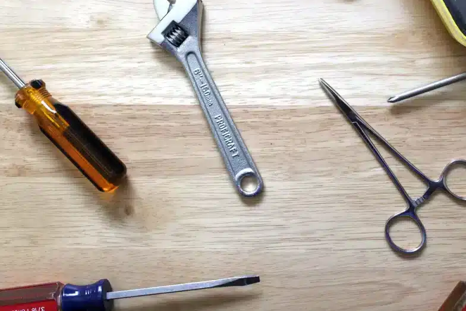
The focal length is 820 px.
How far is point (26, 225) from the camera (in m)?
0.555
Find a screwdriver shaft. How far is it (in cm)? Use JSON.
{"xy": [183, 288], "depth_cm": 53.6}
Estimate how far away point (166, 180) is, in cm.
55.8
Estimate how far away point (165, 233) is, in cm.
55.5
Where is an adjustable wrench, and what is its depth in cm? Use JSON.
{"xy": [206, 91], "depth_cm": 55.9}
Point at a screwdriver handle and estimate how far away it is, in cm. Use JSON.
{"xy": [72, 137], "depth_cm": 53.8}
